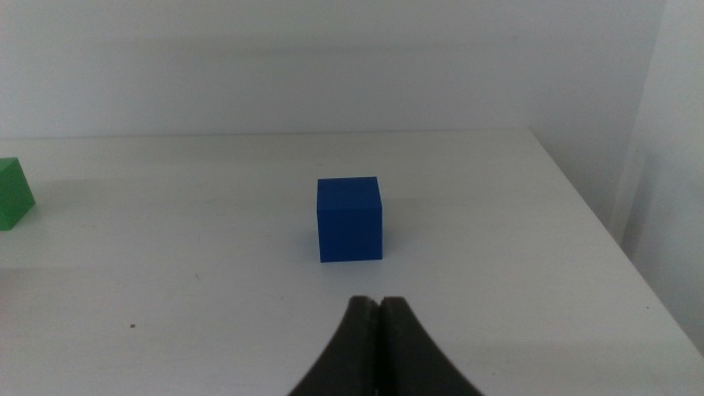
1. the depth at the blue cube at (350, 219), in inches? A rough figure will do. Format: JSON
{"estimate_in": 15}
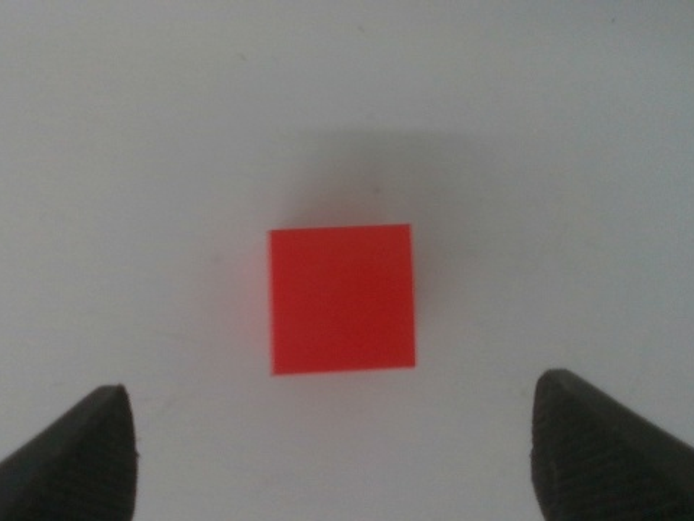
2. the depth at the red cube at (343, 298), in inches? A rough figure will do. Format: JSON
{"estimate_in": 9}
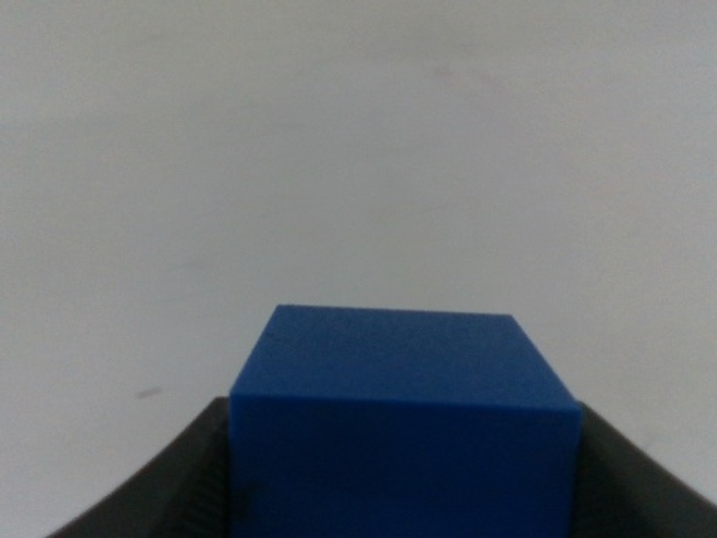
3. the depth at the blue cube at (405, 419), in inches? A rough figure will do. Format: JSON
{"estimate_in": 4}
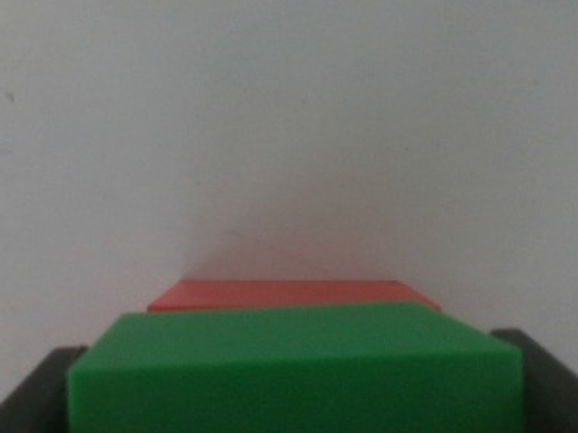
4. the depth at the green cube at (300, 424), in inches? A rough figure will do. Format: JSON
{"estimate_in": 4}
